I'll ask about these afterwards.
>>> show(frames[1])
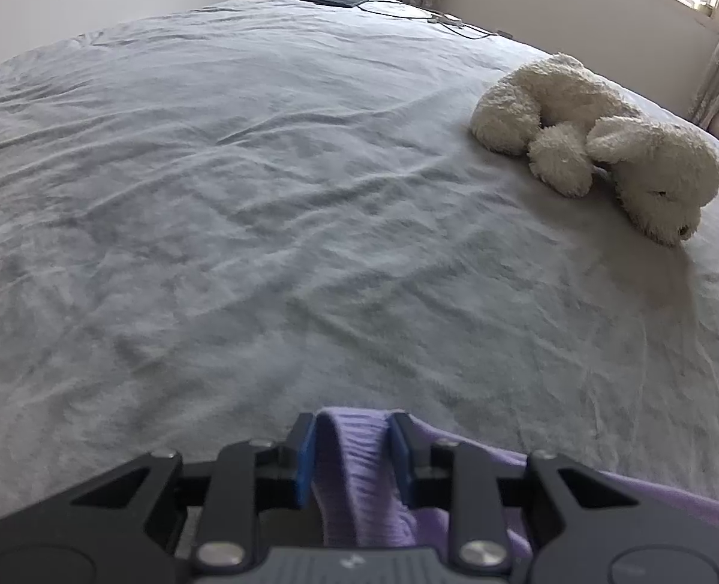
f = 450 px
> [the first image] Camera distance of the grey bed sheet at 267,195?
30.1 centimetres
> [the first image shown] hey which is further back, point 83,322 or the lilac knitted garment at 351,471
Point 83,322
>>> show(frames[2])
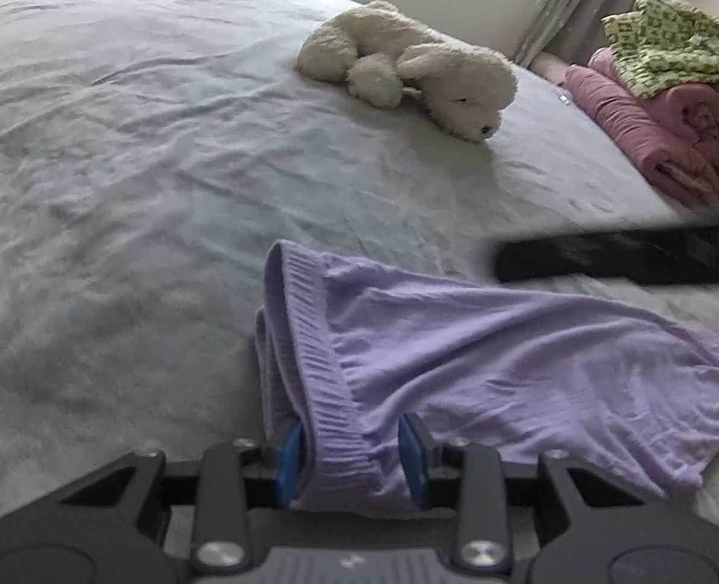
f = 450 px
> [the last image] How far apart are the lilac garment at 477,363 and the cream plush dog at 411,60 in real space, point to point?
39.1 centimetres
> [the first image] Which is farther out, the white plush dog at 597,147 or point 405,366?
The white plush dog at 597,147
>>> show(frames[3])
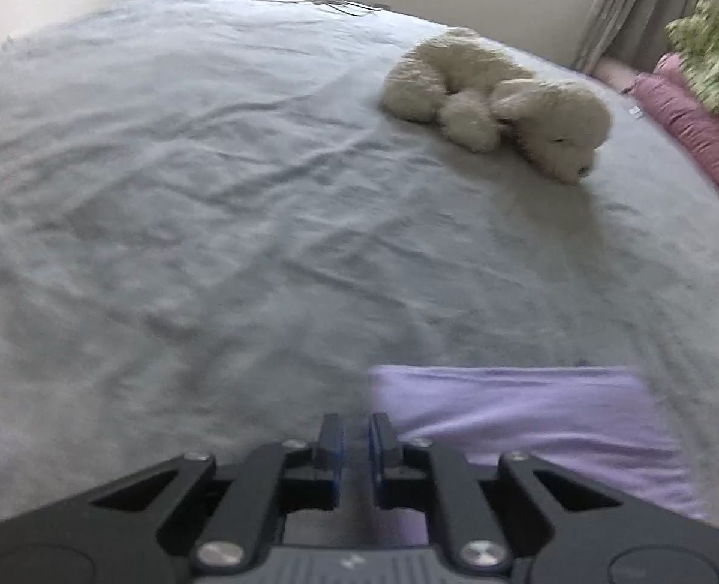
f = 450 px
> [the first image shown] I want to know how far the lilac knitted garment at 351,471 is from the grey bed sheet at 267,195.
21.1 centimetres
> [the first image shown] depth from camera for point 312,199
30.4 centimetres
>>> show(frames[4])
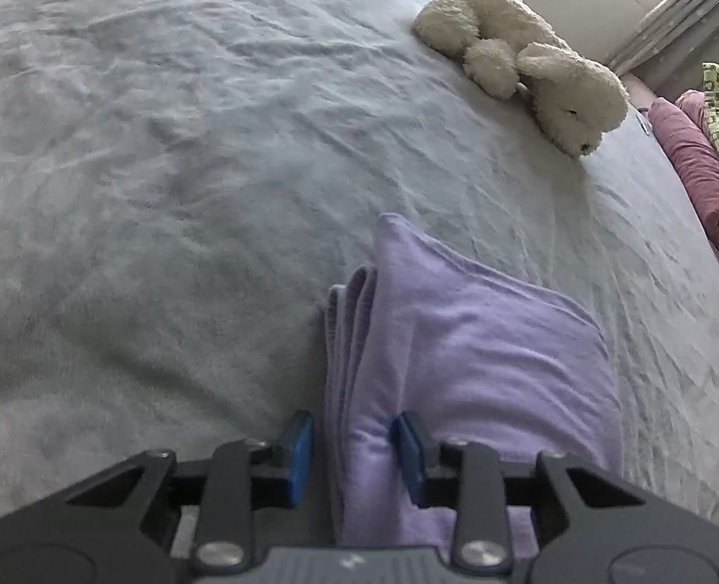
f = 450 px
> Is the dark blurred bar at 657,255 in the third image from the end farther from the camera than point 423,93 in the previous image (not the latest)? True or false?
False
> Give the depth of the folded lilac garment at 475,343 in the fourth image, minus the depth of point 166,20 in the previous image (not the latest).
-55.6 centimetres
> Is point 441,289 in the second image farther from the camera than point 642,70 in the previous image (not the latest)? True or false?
False
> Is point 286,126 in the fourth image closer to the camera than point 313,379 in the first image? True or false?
False
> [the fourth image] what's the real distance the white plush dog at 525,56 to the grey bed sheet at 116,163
45.5 centimetres
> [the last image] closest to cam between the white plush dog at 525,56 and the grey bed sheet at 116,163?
The grey bed sheet
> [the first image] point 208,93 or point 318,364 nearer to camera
Point 318,364
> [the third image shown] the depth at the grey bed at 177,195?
29.5 centimetres
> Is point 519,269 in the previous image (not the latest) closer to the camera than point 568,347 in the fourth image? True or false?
False
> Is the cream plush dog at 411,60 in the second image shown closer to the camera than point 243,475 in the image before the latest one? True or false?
False
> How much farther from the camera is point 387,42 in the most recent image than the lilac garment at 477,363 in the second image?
16.9 centimetres
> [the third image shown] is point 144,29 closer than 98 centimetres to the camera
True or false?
True
